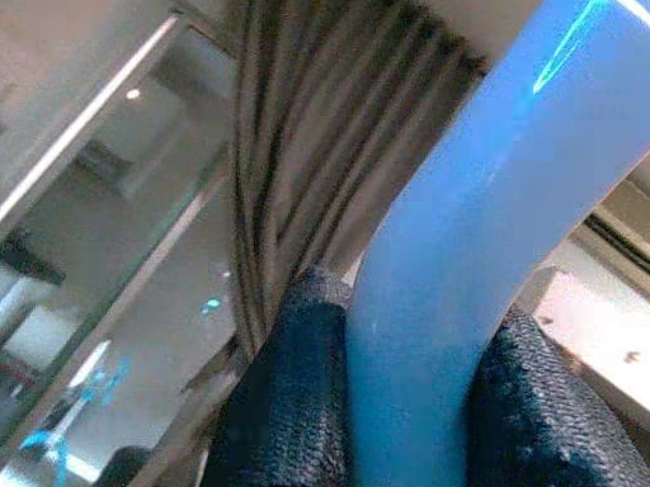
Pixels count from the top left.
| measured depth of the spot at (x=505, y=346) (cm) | 7 |
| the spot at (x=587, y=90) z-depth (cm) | 6 |
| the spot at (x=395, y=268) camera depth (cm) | 7 |
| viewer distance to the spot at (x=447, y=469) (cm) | 7 |
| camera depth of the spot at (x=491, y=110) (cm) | 7 |
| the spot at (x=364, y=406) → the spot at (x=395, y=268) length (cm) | 2 |
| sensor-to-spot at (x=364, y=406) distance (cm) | 7 |
